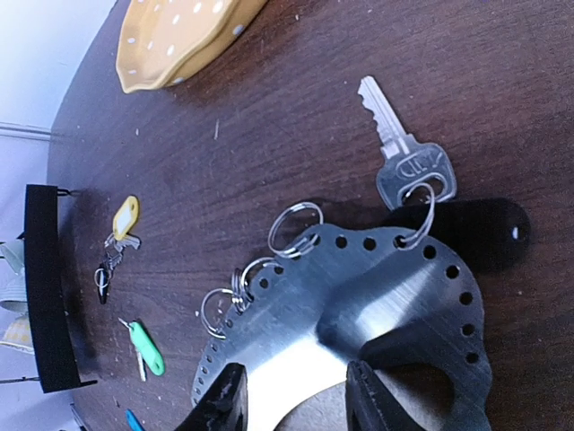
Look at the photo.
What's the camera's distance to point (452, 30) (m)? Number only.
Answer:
0.082
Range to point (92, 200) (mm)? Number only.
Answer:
288
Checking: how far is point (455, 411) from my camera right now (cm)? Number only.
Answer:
7.6
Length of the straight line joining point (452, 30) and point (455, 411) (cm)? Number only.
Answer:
12.9
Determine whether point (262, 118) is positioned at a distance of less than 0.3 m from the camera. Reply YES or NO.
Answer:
YES
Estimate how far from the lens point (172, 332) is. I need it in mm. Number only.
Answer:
177
